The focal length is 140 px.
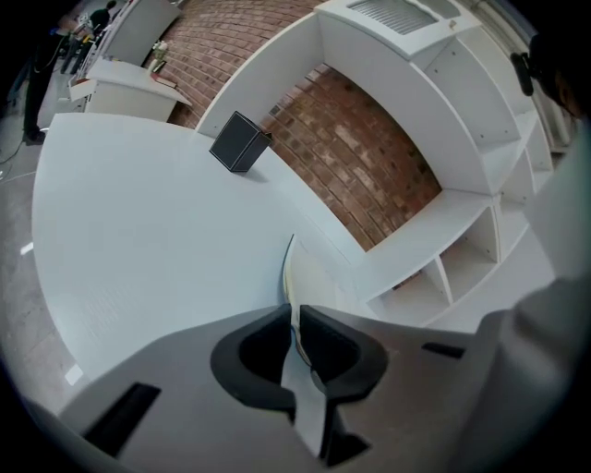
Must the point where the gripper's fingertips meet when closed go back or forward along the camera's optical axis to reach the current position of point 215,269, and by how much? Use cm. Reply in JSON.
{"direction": "forward", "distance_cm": 2.7}

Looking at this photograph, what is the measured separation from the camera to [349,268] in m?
0.509

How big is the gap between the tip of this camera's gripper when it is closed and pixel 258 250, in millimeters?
121

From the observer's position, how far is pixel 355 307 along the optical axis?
12.53 inches

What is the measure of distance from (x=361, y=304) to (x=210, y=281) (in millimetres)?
393

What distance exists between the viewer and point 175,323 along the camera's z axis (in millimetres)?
78

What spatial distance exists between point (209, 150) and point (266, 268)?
0.334 m

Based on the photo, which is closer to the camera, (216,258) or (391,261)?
(216,258)

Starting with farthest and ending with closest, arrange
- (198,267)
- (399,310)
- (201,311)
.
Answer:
(399,310), (198,267), (201,311)

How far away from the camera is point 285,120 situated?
510 mm

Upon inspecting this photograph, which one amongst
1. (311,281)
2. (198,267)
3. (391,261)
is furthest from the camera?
(391,261)

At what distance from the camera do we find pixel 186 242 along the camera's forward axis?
5.05 inches

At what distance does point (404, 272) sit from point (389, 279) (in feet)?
0.159

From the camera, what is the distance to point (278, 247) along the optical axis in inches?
9.99

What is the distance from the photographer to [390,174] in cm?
48.8

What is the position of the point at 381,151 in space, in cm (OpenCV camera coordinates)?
(35.5, -34.6, 46.6)

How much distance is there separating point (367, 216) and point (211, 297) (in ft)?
2.048

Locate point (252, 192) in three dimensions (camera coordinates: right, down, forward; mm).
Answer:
(-103, -106, 322)

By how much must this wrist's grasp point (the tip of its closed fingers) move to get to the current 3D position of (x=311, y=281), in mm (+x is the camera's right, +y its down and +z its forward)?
(23, 33, 148)

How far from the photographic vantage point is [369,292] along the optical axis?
1.203 ft

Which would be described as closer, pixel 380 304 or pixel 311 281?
pixel 311 281

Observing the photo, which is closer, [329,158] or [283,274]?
[283,274]

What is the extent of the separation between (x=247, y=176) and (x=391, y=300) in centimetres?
76.8

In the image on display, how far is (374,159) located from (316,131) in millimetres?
268

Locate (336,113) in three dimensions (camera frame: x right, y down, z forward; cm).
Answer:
(17.2, -51.1, 45.4)

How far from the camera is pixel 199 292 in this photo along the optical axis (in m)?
0.109

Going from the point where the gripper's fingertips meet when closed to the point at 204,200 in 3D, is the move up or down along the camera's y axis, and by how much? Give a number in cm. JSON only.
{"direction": "up", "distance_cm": 10.7}
